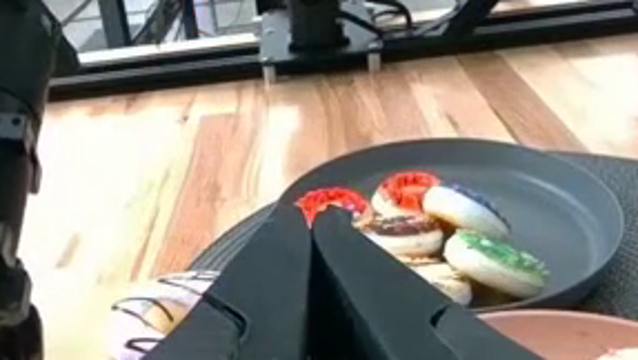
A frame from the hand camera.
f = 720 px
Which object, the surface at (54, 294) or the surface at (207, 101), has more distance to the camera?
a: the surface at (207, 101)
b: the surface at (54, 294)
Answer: a: the surface at (207, 101)
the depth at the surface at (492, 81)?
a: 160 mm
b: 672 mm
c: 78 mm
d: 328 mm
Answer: b: 672 mm
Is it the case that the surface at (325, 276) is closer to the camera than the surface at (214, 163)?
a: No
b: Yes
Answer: b: Yes
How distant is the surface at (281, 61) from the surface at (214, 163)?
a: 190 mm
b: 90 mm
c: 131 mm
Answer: a: 190 mm
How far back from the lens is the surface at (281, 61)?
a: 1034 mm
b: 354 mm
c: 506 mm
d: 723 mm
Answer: d: 723 mm
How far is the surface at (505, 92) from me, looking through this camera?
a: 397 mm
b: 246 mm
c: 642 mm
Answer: c: 642 mm
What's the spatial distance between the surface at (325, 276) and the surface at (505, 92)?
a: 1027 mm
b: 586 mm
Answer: b: 586 mm
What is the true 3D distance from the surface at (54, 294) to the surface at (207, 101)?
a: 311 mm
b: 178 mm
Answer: a: 311 mm
